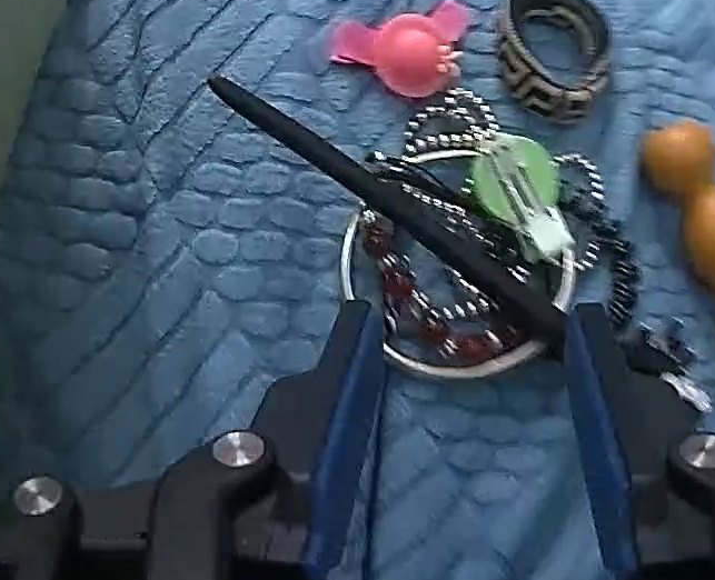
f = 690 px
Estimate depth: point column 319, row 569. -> 8 cm.
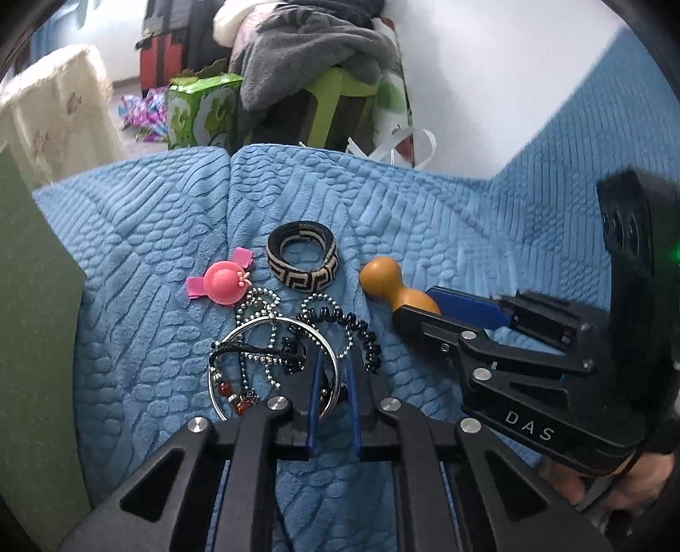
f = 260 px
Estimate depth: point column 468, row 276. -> 22 cm.
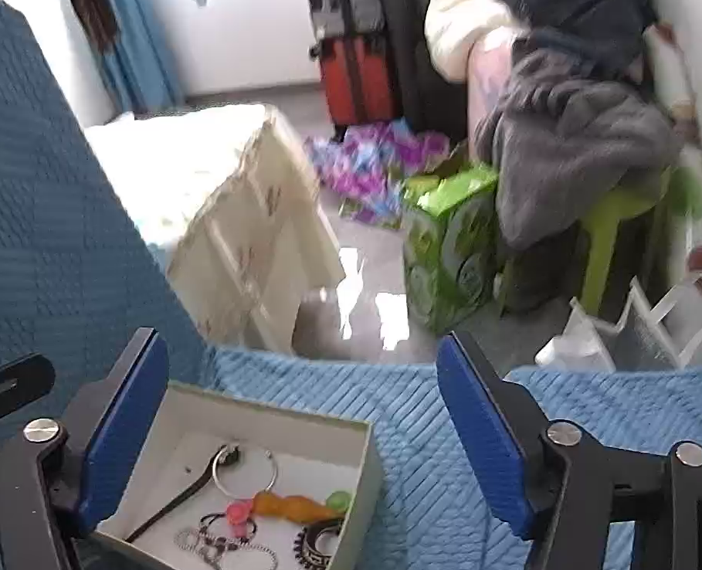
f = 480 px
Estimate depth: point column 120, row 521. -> 42 cm.
